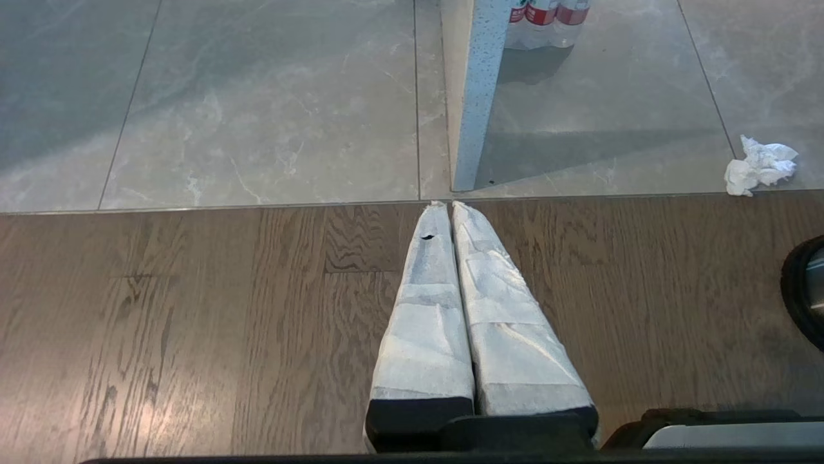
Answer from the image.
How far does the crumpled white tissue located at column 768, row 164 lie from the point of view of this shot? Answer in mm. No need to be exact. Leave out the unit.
758
